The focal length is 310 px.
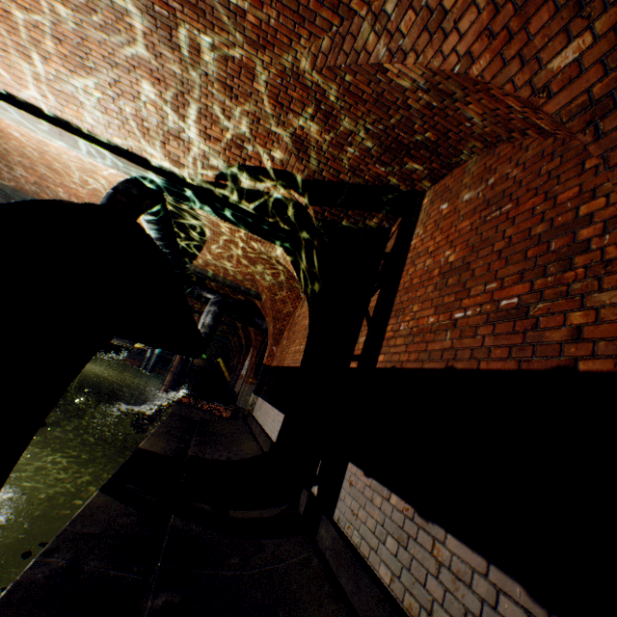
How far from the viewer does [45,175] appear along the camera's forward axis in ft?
26.3

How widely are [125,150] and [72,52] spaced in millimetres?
1359

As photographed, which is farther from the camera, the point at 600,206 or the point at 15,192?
the point at 15,192

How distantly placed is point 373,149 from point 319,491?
4.17m

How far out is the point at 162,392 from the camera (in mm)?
20531

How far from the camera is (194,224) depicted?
308 inches

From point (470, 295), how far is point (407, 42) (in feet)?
6.68

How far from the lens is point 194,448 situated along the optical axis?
5957mm

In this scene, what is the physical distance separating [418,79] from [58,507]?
1686 cm

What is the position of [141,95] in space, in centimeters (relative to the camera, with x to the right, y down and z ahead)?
(-227, -289, 419)

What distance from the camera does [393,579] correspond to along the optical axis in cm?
212

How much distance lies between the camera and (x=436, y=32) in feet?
7.21

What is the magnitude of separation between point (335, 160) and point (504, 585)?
431 centimetres

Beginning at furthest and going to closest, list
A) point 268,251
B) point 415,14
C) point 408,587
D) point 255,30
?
1. point 268,251
2. point 255,30
3. point 415,14
4. point 408,587

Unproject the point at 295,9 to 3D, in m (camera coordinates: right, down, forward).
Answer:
(-0.11, -2.58, 2.65)

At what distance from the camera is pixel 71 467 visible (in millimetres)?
15562

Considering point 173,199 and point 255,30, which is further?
point 173,199

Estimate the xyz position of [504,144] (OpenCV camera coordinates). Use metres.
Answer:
(1.87, -1.56, 2.93)

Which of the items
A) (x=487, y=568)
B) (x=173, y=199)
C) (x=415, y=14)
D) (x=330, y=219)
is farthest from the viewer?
(x=173, y=199)

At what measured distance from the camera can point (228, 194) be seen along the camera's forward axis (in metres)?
5.36

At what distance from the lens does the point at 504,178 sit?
2.74 meters

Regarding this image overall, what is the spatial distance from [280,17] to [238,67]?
0.81m

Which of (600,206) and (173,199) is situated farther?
(173,199)
